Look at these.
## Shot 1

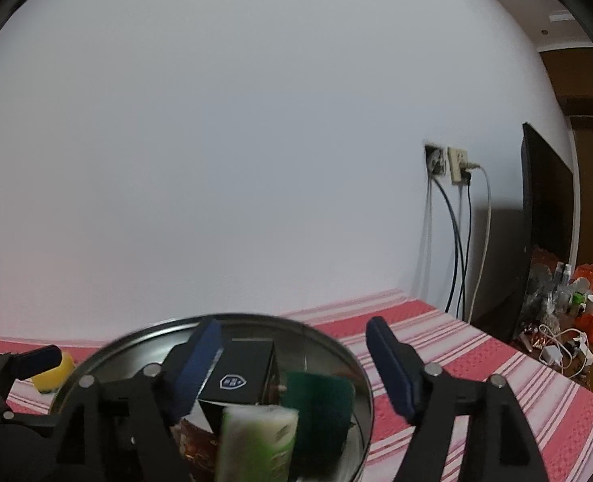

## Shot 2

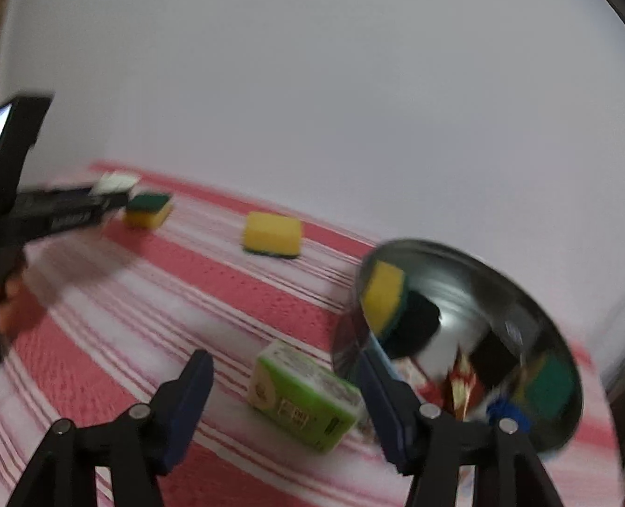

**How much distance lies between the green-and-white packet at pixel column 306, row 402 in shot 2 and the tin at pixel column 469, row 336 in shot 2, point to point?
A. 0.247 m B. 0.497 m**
A.

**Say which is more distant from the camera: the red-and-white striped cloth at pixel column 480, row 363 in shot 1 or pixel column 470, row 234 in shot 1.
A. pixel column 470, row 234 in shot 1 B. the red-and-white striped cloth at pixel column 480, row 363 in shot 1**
A.

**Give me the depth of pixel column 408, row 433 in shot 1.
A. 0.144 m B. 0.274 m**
A.

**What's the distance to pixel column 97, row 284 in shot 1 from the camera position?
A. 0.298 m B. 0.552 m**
A.

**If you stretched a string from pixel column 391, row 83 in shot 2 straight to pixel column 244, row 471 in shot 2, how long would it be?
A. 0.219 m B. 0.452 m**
B.

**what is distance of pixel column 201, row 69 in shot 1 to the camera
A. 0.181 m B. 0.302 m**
B.

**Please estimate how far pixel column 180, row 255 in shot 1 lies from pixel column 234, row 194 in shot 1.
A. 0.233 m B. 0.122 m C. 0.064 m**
B.

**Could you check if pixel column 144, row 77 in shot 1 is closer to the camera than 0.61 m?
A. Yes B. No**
A.

